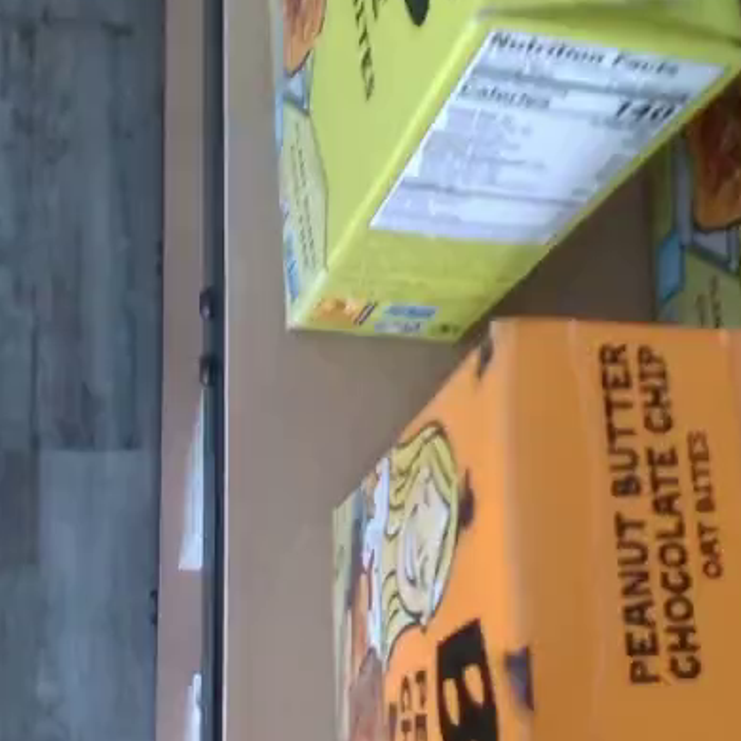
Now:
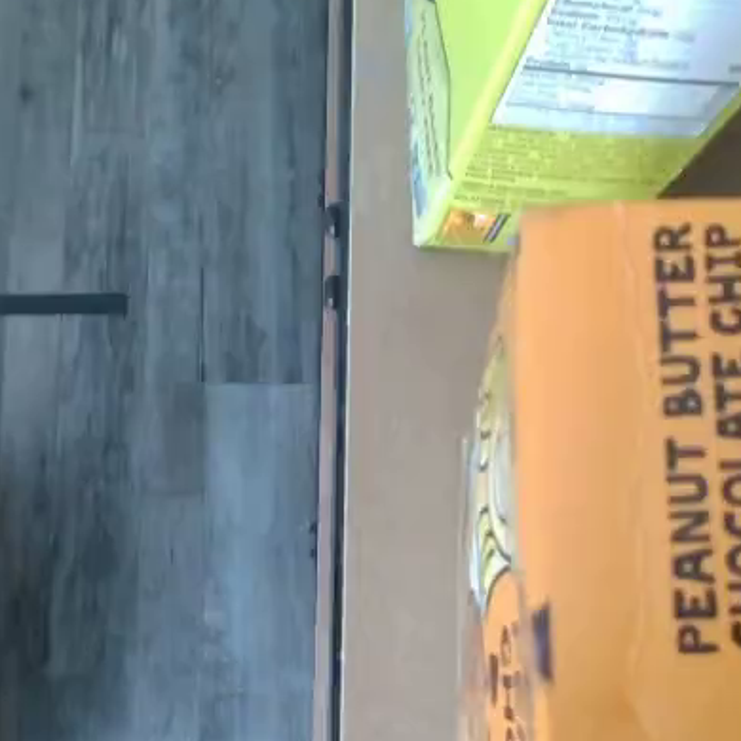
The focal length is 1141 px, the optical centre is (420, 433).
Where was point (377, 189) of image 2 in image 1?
[252, 276]
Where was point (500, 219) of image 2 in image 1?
[369, 307]
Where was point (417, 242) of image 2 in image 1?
[289, 324]
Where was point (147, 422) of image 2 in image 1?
out of view
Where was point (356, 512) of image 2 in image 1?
[237, 575]
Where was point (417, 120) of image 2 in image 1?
[290, 217]
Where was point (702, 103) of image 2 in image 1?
[548, 218]
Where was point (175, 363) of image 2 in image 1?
[7, 430]
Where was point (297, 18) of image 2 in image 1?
[133, 89]
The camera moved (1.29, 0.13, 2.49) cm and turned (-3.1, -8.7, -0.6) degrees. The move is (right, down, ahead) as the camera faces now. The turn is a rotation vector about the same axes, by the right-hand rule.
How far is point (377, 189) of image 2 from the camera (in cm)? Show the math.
In image 1: (252, 276)
Lens distortion: small
With the camera's turn undone = (252, 276) rotated by (3.1, 8.7, 0.6) degrees = (428, 214)
Parallax in x = 428 - 377 = 51 px
Pixels from centre = 428 - 420 = 8 px
Depth = (focal length * move right - pixels from centre * move ahead) / parallax = (1141 * 1.29 - 8 * 2.49) / 51 = (1471.89 - 19.92) / 51 = 1451.97 / 51 = 28.5 cm
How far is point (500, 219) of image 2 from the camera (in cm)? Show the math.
In image 1: (369, 307)
Lens distortion: small
With the camera's turn undone = (369, 307) rotated by (3.1, 8.7, 0.6) degrees = (545, 244)
Parallax in x = 545 - 500 = 45 px
Pixels from centre = 545 - 420 = 125 px
Depth = (focal length * move right - pixels from centre * move ahead) / parallax = (1141 * 1.29 - 125 * 2.49) / 45 = (1471.89 - 311.25) / 45 = 1160.64 / 45 = 25.8 cm
